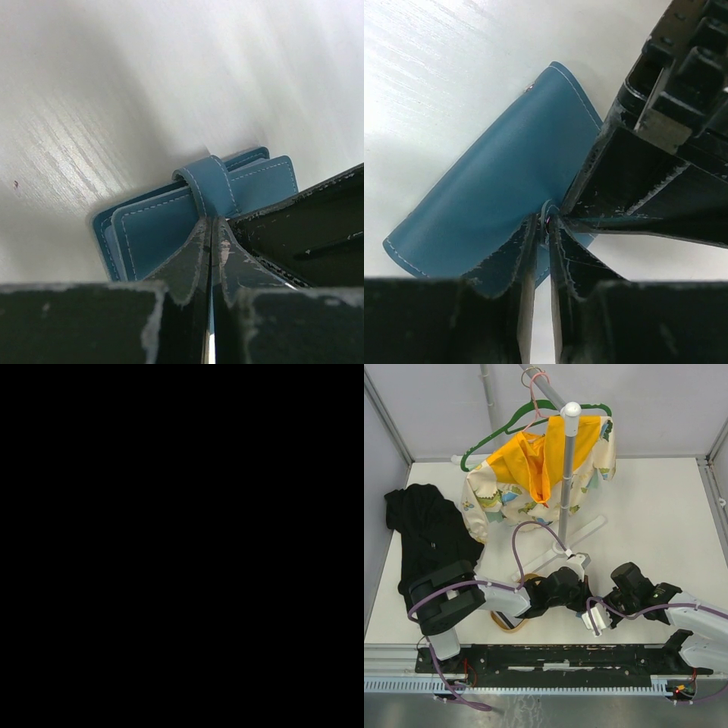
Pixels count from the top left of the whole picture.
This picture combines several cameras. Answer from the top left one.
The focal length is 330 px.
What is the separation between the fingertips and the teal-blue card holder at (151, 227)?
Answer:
Roughly 2.8 cm.
